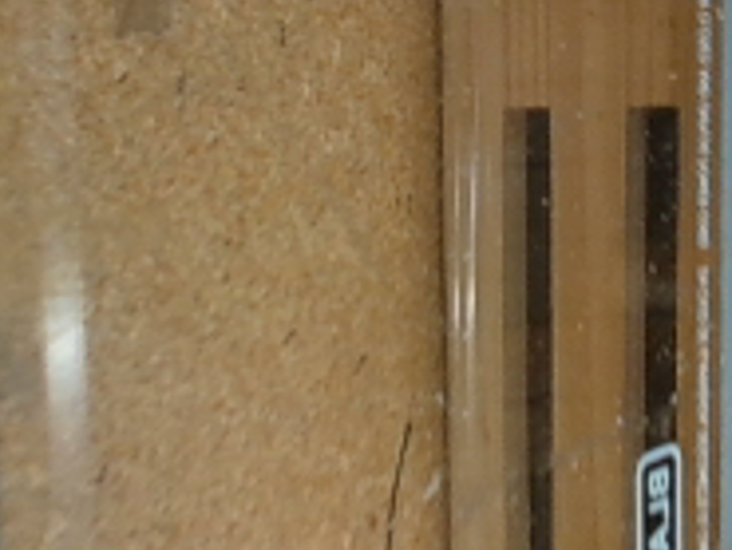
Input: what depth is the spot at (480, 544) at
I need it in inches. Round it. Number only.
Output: 10
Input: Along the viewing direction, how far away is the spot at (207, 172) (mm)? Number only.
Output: 193
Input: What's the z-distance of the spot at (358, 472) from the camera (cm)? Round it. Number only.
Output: 23
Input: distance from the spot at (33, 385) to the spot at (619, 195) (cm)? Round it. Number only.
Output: 11
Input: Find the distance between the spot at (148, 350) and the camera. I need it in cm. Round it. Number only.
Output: 19
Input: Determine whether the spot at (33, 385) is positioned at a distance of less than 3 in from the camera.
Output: no
